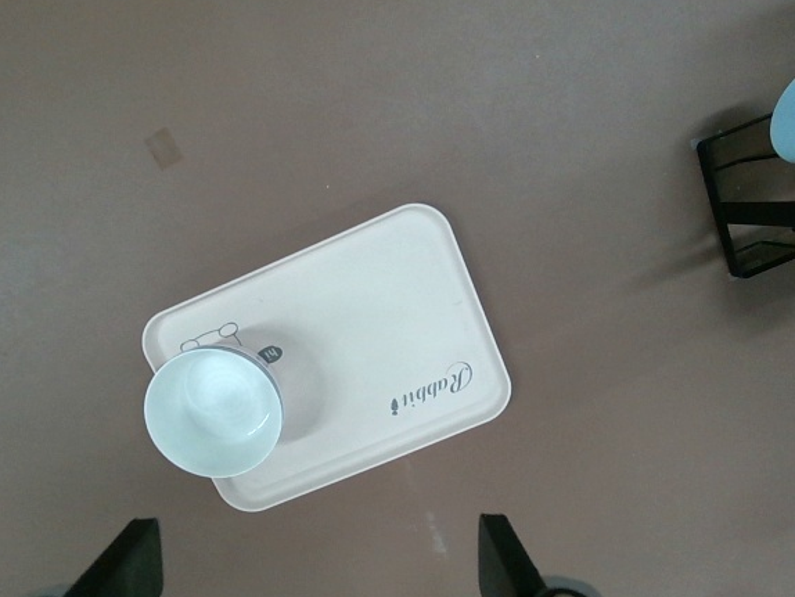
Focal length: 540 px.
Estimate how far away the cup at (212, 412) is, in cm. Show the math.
Physical size ≈ 12.0 cm
Edges: (150, 433), (279, 390)
Apparent size = √((279 − 150)² + (433 − 390)²) = 136 px
Distance from the camera = focal length × physical size / apparent size = 540 × 12.0 / 136 = 47.6 cm
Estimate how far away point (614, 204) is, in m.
0.478
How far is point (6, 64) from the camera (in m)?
0.452
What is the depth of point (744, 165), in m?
0.468
